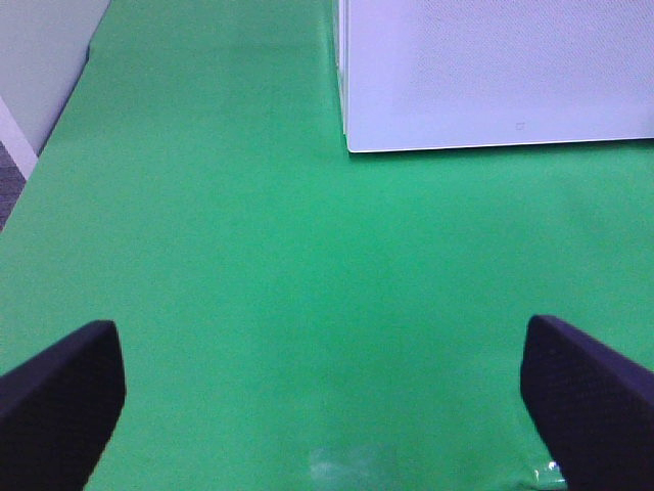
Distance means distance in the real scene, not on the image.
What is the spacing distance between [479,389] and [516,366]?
1.38 inches

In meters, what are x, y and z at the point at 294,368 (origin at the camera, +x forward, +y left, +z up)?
(0.389, 0.023, -0.112)

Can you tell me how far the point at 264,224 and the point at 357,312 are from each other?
13.6 cm

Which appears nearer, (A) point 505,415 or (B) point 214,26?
(A) point 505,415

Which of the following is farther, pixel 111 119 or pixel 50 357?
pixel 111 119

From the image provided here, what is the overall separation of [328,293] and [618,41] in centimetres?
34.7

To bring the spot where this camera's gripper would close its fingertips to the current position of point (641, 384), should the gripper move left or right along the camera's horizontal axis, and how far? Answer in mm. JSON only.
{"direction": "right", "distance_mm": 54}

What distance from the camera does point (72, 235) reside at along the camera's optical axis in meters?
0.50

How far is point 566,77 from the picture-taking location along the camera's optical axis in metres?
0.49

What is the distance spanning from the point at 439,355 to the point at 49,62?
2.002 feet

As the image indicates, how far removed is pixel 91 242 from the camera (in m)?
0.49

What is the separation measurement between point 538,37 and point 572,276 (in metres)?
0.21

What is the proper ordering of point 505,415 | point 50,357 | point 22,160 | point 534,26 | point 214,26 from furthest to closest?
1. point 214,26
2. point 22,160
3. point 534,26
4. point 505,415
5. point 50,357

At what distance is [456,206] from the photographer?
0.50 meters

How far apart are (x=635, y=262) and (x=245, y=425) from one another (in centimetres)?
35.1

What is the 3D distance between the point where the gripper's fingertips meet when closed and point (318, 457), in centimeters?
25.6

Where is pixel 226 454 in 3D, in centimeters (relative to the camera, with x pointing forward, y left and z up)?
(34.8, 6.8, -15.8)

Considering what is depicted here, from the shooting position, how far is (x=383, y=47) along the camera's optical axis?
0.45 metres

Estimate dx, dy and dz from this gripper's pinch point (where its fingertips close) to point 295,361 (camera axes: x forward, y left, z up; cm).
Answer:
(27.2, 2.3, -7.6)

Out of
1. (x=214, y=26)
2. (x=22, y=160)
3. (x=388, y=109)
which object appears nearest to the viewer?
(x=388, y=109)

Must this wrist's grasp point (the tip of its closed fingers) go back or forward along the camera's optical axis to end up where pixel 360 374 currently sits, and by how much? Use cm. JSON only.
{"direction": "forward", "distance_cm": 26.1}

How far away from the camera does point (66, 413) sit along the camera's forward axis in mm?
96

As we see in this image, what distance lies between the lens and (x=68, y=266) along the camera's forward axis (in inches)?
18.62

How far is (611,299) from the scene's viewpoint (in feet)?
1.37

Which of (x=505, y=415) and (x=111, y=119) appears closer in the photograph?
(x=505, y=415)

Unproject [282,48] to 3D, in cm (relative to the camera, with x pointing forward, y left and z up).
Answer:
(72.9, 6.1, 25.2)

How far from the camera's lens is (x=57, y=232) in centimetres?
50.4
